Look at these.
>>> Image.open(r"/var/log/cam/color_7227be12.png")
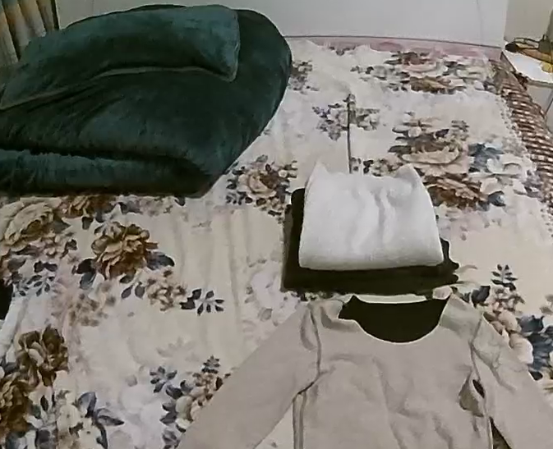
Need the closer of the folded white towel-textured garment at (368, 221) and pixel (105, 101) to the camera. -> folded white towel-textured garment at (368, 221)
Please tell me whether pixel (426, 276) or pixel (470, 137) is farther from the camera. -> pixel (470, 137)
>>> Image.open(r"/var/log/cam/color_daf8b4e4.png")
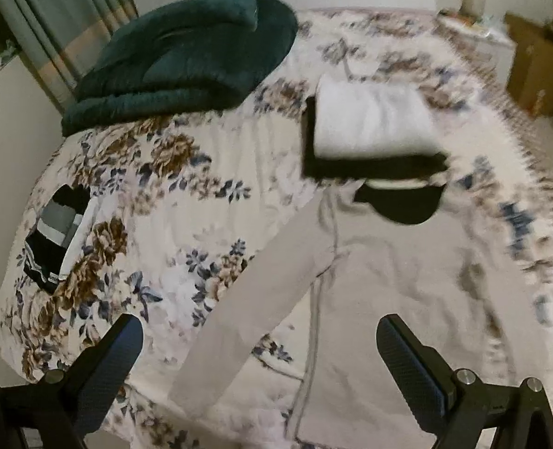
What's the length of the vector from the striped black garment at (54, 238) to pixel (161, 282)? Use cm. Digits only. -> 35
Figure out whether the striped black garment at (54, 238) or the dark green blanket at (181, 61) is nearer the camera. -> striped black garment
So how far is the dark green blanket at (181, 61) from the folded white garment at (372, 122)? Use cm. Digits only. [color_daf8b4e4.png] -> 61
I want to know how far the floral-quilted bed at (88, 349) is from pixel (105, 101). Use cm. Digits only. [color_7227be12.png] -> 67
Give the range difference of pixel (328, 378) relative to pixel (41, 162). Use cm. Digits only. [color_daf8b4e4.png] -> -61
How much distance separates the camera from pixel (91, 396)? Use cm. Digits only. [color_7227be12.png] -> 79
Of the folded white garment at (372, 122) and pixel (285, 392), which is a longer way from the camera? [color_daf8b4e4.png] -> folded white garment at (372, 122)
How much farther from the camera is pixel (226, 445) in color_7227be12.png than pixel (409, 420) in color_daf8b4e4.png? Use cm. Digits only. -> 38
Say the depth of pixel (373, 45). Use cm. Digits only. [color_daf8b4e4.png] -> 91
